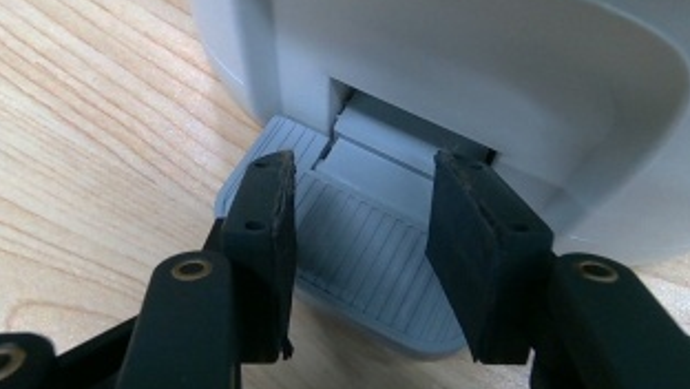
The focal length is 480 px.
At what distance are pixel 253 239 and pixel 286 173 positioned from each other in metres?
0.021

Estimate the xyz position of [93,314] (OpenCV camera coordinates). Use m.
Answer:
(-0.059, 0.028, 0.111)

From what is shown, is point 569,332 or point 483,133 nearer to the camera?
point 569,332

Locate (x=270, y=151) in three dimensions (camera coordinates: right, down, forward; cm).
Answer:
(-1.9, -1.1, 12.4)

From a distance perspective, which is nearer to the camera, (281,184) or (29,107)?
(281,184)

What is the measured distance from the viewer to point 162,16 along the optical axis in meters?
0.158

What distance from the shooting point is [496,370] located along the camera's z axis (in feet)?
0.366

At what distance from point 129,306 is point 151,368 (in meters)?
0.068

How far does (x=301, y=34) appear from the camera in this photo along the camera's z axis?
9.9 cm

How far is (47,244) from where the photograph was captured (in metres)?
0.118

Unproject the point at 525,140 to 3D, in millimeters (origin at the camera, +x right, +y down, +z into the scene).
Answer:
(34, -10, 93)

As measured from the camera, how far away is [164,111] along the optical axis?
14.0 cm

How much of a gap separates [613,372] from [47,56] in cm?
16.8

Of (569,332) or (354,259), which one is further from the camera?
(354,259)

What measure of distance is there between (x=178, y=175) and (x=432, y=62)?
3.06 inches

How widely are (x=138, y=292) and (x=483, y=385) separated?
0.272 ft

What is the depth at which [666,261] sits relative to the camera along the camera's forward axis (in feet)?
0.419

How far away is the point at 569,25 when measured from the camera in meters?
0.063

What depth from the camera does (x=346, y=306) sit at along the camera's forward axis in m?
0.108

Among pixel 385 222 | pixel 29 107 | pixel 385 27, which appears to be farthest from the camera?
pixel 29 107

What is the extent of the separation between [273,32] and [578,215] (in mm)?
73

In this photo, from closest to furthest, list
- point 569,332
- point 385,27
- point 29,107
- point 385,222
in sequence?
1. point 569,332
2. point 385,27
3. point 385,222
4. point 29,107

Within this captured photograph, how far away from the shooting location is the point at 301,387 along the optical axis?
10.7 centimetres
